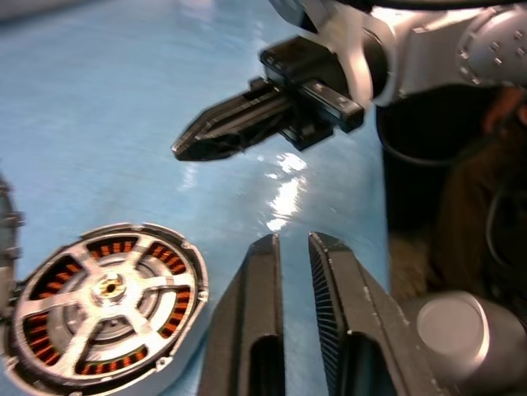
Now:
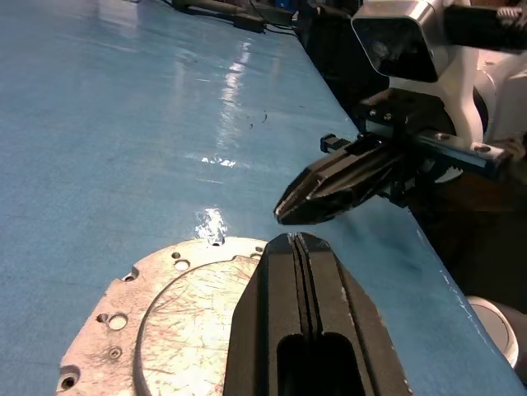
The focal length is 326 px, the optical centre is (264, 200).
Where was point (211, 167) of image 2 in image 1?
hidden
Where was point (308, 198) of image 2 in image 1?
moved
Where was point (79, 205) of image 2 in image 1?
[93, 184]
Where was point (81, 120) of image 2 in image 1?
[117, 116]
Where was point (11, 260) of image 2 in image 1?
[41, 218]
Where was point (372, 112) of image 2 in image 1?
moved
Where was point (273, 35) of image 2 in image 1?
hidden
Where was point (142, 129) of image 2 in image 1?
[160, 124]
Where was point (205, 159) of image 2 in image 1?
hidden
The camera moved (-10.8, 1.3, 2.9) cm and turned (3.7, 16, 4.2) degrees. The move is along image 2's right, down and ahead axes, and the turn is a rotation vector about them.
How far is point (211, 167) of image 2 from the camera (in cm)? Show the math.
Same point in image 1: hidden, so can't triangulate
Depth ≈ 27.3 cm
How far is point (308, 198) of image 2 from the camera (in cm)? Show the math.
Same point in image 1: it moved, so can't triangulate
Depth ≈ 15.6 cm
